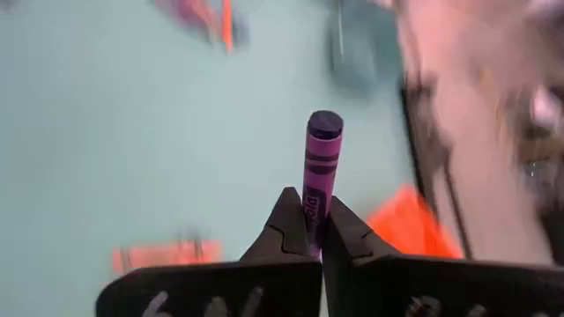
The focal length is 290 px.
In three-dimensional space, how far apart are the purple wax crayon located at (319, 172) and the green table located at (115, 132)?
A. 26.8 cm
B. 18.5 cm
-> A. 26.8 cm
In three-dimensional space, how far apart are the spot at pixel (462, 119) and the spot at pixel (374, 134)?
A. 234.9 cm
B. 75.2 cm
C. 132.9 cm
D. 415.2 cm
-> A. 234.9 cm
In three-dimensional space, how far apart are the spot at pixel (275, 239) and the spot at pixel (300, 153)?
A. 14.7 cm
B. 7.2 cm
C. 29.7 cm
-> C. 29.7 cm
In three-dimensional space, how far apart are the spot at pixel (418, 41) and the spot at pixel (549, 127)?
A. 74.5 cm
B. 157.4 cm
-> B. 157.4 cm
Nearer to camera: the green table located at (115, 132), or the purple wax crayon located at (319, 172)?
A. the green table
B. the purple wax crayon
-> B. the purple wax crayon
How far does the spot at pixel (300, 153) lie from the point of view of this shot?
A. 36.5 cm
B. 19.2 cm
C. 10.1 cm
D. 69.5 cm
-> A. 36.5 cm
